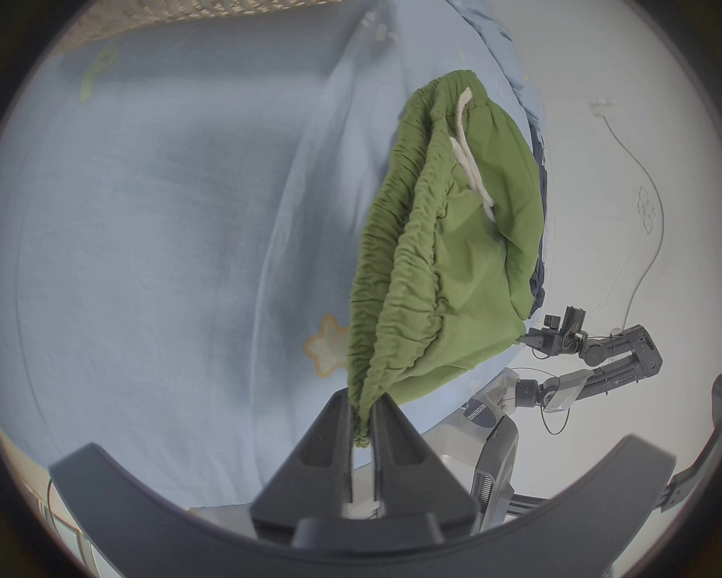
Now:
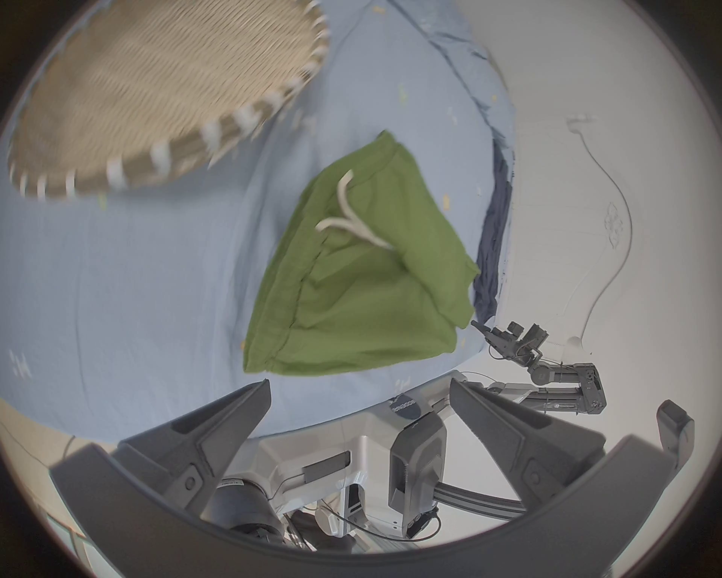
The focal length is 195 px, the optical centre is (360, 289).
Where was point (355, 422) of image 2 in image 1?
[437, 438]
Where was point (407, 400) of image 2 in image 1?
[478, 405]
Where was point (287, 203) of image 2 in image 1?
[383, 115]
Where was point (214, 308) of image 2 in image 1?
[258, 272]
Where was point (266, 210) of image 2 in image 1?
[356, 115]
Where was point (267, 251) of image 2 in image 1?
[358, 176]
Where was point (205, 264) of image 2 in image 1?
[245, 177]
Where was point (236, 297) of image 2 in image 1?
[302, 251]
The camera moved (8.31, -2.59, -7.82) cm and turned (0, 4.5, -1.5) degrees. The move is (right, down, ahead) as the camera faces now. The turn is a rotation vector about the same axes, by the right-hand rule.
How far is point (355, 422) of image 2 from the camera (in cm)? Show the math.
Match in image 1: (437, 438)
Lens distortion: too large to triangulate
Estimated depth ≈ 29.1 cm
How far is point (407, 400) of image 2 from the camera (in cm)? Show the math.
Match in image 1: (478, 405)
Lens distortion: too large to triangulate
Estimated depth ≈ 38.3 cm
